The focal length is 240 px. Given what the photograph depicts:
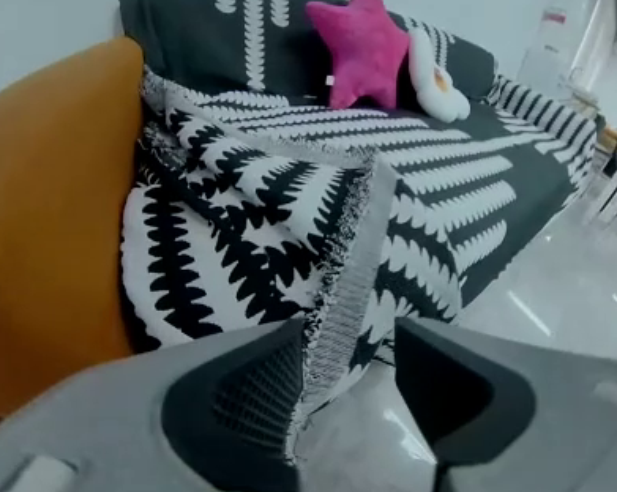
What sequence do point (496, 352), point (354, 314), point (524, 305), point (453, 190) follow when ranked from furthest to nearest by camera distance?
point (524, 305)
point (453, 190)
point (354, 314)
point (496, 352)

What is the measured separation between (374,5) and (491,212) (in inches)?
22.10

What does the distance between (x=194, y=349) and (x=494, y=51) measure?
1.72 metres

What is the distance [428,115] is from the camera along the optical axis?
56.5 centimetres

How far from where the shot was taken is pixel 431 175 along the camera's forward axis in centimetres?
33.6

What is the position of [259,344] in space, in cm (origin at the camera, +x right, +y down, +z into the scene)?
(-2.0, 3.9, 9.4)

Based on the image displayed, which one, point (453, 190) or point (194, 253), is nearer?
point (194, 253)

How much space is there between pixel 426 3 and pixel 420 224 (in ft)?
3.18

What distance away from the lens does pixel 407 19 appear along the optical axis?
549 millimetres

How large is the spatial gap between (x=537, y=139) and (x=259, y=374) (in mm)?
1112

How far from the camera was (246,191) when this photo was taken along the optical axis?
25.0 cm

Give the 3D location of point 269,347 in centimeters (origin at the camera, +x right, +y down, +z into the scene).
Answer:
(-1.6, 3.9, 9.2)

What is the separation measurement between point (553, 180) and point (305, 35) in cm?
80.2

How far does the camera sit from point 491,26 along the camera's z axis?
2.218ft

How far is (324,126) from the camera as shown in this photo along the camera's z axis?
422mm

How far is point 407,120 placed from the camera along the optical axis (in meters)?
0.49

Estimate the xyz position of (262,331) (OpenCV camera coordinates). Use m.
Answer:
(-0.020, 0.037, 0.105)

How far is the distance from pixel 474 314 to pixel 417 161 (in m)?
0.56

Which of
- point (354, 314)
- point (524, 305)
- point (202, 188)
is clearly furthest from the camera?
point (524, 305)

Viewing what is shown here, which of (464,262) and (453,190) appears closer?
(464,262)

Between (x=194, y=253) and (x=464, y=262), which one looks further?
(x=464, y=262)

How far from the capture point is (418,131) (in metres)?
0.44

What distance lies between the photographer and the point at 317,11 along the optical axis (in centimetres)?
37.1
